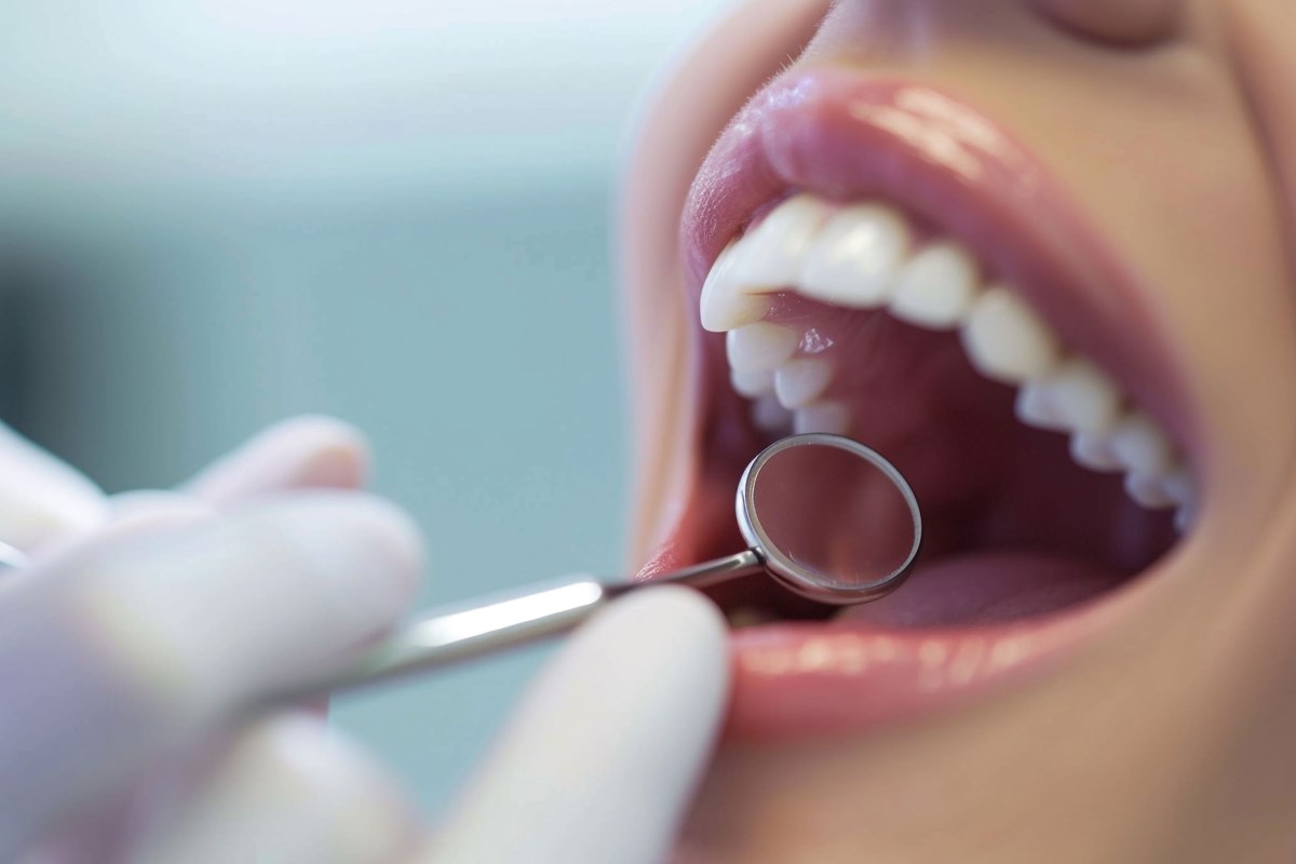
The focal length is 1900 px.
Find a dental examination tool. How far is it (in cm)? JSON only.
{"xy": [784, 531], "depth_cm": 22.3}
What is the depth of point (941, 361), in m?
0.246
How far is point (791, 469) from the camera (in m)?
0.231
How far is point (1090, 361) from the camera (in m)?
0.207
